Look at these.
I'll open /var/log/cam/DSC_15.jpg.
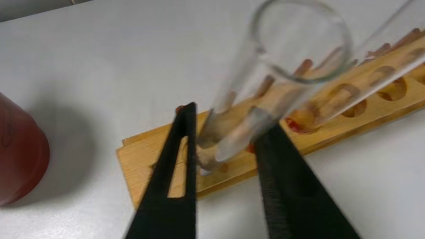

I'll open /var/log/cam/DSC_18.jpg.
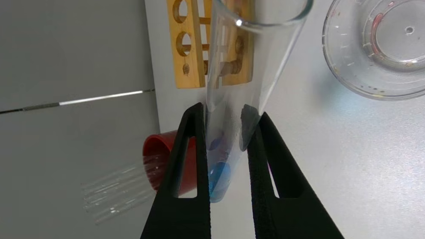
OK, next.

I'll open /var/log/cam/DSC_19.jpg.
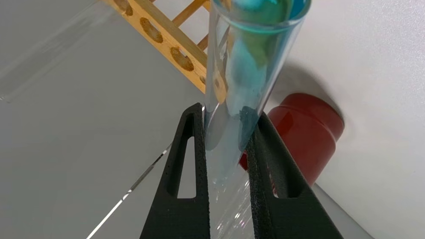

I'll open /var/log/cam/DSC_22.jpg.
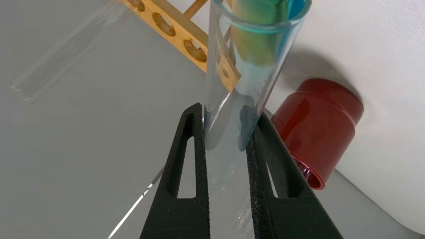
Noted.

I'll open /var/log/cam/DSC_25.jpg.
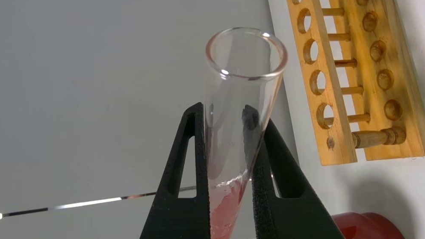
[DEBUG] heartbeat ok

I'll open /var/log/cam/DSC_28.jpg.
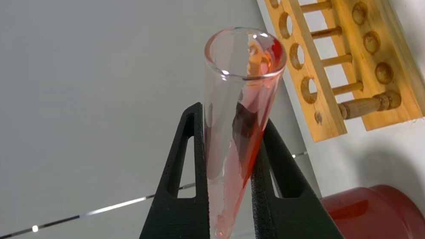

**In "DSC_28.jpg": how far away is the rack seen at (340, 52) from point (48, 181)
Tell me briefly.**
Close to 40.8 centimeters.

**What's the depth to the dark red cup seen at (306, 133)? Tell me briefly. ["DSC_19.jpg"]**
Estimated at 26.3 centimeters.

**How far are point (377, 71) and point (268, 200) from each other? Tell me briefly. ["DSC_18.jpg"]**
Best guess: 19.2 centimeters.

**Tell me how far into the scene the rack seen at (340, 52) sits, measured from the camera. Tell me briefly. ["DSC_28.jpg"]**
Maybe 28.5 centimeters.

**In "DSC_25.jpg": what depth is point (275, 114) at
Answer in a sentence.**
Its depth is about 46.6 centimeters.

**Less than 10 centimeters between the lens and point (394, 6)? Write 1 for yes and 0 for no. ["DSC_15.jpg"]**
0

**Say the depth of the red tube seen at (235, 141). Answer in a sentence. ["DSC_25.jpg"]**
The camera is 9.6 centimeters from the red tube seen at (235, 141).

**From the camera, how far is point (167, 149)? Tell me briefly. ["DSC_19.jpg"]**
About 40.7 centimeters.

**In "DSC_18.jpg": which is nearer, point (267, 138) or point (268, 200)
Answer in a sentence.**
I'd say point (268, 200).

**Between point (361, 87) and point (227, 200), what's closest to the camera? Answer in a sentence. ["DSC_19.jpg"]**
Point (361, 87) is nearer the lens.

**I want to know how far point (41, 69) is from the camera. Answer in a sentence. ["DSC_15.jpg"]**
The depth is 24.1 centimeters.

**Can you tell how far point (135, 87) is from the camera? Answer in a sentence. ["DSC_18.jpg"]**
Its depth is about 45.8 centimeters.

